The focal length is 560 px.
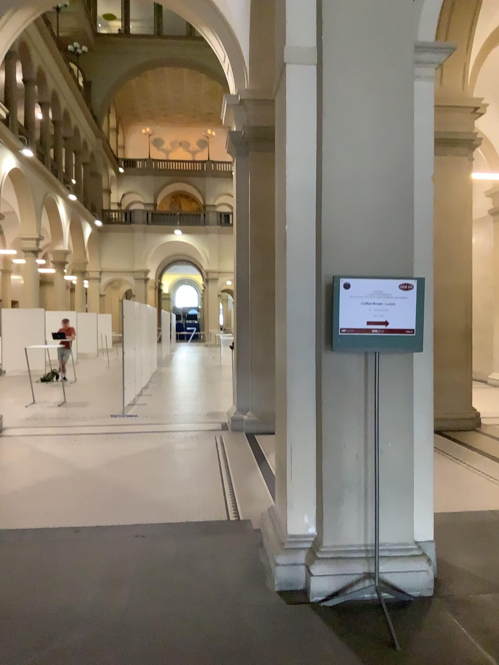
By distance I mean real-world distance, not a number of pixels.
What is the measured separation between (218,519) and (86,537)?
3.24 feet

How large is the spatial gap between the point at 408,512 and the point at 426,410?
618 mm

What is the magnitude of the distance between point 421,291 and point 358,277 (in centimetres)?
35

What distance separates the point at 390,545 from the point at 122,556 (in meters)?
1.73

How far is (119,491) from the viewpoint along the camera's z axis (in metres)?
4.72

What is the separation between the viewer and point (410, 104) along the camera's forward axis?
3320mm

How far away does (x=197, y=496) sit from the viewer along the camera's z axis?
4684mm

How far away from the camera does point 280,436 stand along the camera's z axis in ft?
11.2

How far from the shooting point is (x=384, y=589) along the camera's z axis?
123 inches

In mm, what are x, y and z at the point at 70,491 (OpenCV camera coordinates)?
(-1501, 1397, 4691)

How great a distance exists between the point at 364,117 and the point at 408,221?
0.66 m

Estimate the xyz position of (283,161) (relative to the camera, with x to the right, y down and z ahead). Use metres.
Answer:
(0.21, -1.00, 3.39)

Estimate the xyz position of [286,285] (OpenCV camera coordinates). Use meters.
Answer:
(0.23, -0.24, 3.36)

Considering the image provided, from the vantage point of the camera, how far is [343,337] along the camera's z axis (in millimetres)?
2980

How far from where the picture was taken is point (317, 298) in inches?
128

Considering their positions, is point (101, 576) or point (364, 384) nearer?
point (364, 384)

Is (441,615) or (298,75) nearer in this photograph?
(441,615)

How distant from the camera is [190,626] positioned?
9.39 feet

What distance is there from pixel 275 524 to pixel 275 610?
536 mm

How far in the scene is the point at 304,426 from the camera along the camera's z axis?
3314mm

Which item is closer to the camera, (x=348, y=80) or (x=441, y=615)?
(x=441, y=615)
